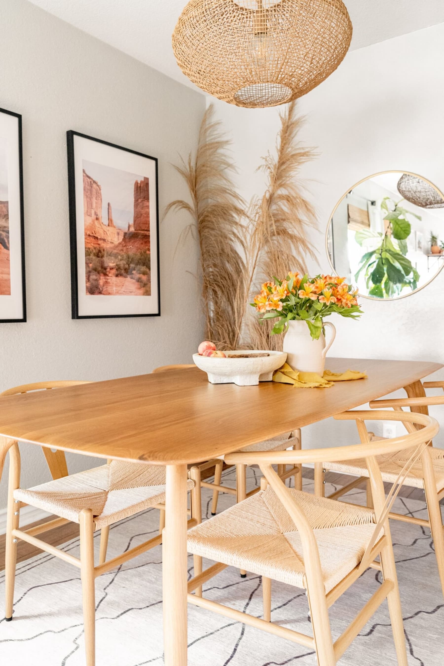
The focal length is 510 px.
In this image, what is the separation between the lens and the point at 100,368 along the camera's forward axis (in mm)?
2959

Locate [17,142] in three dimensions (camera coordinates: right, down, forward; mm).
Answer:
(-983, -917, 2453)

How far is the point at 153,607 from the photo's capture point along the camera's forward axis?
69.2 inches

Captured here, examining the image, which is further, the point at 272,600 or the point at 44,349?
the point at 44,349

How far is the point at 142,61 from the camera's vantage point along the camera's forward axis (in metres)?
3.20

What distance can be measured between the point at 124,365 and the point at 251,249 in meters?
1.17

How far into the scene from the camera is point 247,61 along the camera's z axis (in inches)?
69.6

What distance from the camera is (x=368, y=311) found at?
3135 mm

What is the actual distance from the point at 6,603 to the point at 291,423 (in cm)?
122

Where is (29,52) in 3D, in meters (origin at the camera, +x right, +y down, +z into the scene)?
(-0.96, -1.40, 2.54)

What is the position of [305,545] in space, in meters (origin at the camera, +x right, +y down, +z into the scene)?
(0.17, 0.43, 1.04)

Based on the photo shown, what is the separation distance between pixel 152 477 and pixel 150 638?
48 cm

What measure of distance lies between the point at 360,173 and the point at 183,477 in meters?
2.62

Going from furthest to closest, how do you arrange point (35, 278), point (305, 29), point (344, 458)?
point (35, 278)
point (305, 29)
point (344, 458)

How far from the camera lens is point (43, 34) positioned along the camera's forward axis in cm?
261

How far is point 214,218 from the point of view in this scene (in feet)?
11.8

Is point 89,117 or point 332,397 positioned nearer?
point 332,397

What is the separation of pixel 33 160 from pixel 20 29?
625 mm

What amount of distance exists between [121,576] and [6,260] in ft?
4.94

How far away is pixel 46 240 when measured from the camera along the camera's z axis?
265cm

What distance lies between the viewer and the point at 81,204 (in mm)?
2787

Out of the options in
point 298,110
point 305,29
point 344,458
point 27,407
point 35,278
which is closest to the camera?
point 344,458
